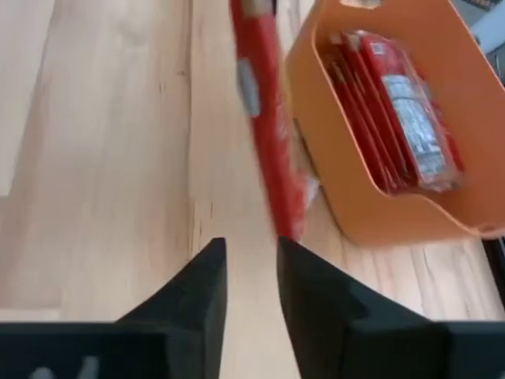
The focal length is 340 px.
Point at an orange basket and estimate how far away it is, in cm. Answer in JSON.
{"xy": [504, 200], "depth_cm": 33.6}
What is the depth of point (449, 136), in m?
0.36
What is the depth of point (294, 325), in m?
0.09
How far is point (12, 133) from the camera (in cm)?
26.5
